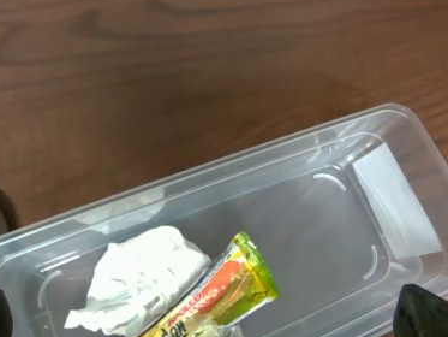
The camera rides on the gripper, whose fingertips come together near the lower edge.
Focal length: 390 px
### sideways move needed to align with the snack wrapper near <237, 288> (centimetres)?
3.0 cm to the right

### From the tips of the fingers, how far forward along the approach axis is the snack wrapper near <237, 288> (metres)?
0.152 m

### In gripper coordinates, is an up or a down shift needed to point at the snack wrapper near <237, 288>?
down

